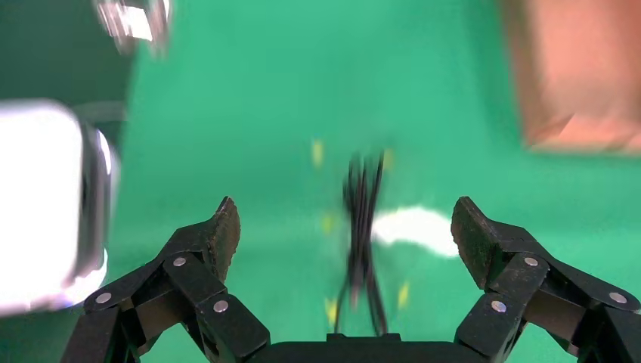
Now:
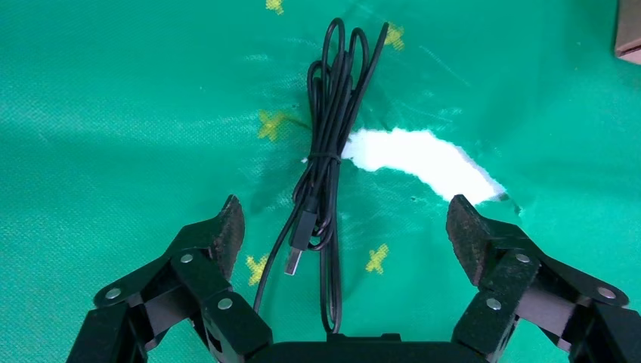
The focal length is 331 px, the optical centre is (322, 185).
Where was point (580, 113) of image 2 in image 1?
[519, 180]
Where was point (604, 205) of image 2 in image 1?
[553, 236]
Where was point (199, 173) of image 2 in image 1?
[296, 255]
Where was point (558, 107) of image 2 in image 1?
[503, 179]
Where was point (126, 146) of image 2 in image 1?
[255, 245]
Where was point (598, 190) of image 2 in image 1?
[545, 227]
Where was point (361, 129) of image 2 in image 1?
[384, 214]
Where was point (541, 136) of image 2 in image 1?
[497, 199]
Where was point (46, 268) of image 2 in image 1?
hidden
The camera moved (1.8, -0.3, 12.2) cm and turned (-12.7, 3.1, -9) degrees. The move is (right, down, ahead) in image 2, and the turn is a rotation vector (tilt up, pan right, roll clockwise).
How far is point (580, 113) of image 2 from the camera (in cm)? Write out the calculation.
In image 1: (519, 180)
Lens distortion: small
With the camera's turn undone = (519, 180) rotated by (12.7, -3.1, 9) degrees = (503, 136)
Parallax in x = 503 - 580 = -77 px
Pixels from centre = 503 - 322 = 181 px
Depth = (focal length · move right - pixels from centre · move ahead) / parallax = (331 · 1.8 - 181 · 12.2) / (-77) = (595.8 - 2208.2) / (-77) = -1612.4 / (-77) = 20.9 cm
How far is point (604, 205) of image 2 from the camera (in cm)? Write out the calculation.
In image 1: (553, 236)
Lens distortion: small
With the camera's turn undone = (553, 236) rotated by (12.7, -3.1, 9) degrees = (519, 194)
Parallax in x = 519 - 604 = -85 px
Pixels from centre = 519 - 322 = 197 px
Depth = (focal length · move right - pixels from centre · move ahead) / parallax = (331 · 1.8 - 197 · 12.2) / (-85) = (595.8 - 2403.4) / (-85) = -1807.6 / (-85) = 21.3 cm
